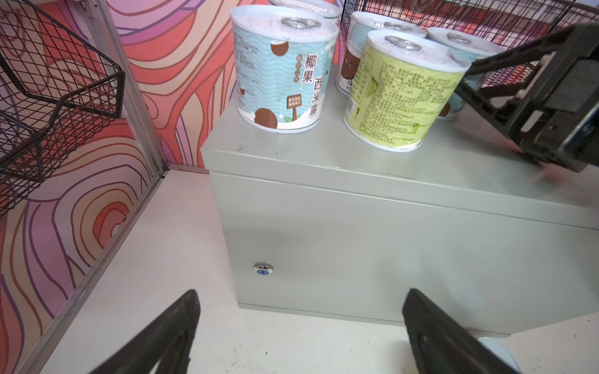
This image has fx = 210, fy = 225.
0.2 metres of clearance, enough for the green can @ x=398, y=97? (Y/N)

Y.

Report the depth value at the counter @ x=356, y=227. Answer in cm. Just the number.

19.4

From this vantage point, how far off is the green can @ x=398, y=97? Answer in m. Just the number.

0.144

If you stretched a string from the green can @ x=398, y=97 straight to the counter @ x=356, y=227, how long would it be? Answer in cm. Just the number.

10.7

